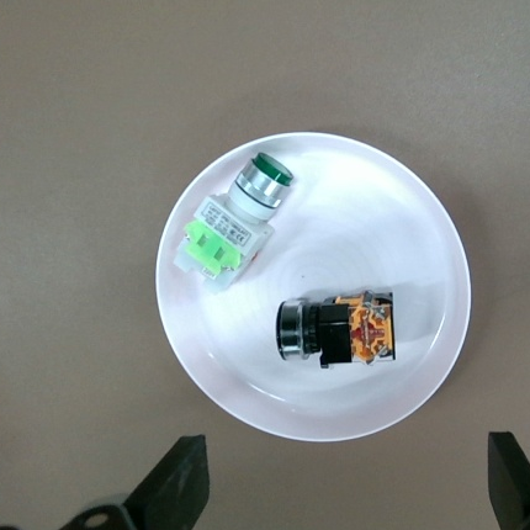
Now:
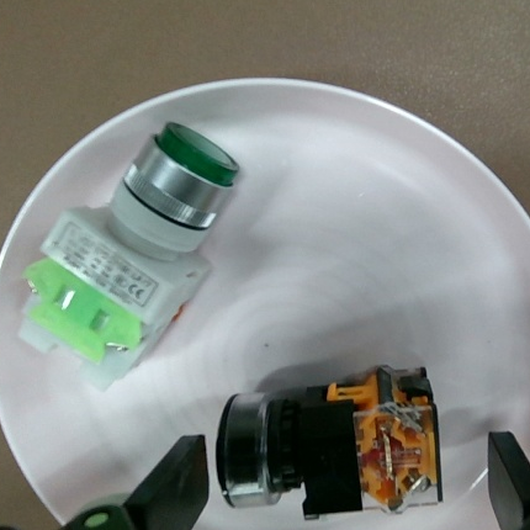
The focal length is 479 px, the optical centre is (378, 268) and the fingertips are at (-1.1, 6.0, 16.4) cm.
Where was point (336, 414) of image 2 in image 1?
[339, 309]
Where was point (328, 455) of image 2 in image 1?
[334, 329]
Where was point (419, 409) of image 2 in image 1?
[383, 307]
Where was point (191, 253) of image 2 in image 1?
[266, 221]
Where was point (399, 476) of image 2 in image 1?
[372, 344]
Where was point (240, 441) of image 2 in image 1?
[288, 323]
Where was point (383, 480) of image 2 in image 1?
[364, 346]
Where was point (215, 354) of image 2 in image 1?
[273, 281]
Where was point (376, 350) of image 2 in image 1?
[365, 281]
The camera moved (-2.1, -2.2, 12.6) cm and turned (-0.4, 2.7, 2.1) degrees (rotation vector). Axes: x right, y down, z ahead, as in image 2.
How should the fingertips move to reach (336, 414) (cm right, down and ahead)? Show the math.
Same point in image 1: (339, 309)
Lens distortion: small
With the camera's turn undone = (339, 309) rotated by (0.4, -2.7, -2.1) degrees = (318, 308)
Parallax in y = 308 - 414 = -106 px
Pixels from centre = 308 - 268 = 40 px
Depth = (focal length * move down - pixels from centre * move ahead) / parallax = (479 * (-2.2) - 40 * 12.6) / (-106) = (-1053.8 - 504) / (-106) = -1557.8 / (-106) = 14.7 cm
Right of the camera = (x - centre x) * depth / focal length = (336 - 378) * 14.7 / 479 = -1.3 cm
Down from the camera = (y - centre y) * depth / focal length = (414 - 268) * 14.7 / 479 = 4.5 cm
From the fingertips = (right, down, depth) - fingertips = (-1.3, 4.5, 14.7) - (-1.1, 6.0, 16.4) = (-0.2, -1.5, -1.7) cm
If I closed now, would that point be between the fingertips? maybe
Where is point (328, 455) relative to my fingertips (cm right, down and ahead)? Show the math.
Same point in image 1: (334, 329)
Lens distortion: small
With the camera's turn undone = (334, 329) rotated by (0.4, -2.7, -2.1) degrees = (313, 328)
Parallax in y = 328 - 455 = -127 px
Pixels from centre = 328 - 268 = 60 px
Depth = (focal length * move down - pixels from centre * move ahead) / parallax = (479 * (-2.2) - 60 * 12.6) / (-127) = (-1053.8 - 756) / (-127) = -1809.8 / (-127) = 14.3 cm
Right of the camera = (x - centre x) * depth / focal length = (328 - 378) * 14.3 / 479 = -1.5 cm
Down from the camera = (y - centre y) * depth / focal length = (455 - 268) * 14.3 / 479 = 5.6 cm
From the fingertips = (right, down, depth) - fingertips = (-1.5, 5.6, 14.3) - (-1.1, 6.0, 16.4) = (-0.4, -0.4, -2.1) cm
If I closed now, would that point be between the fingertips? yes
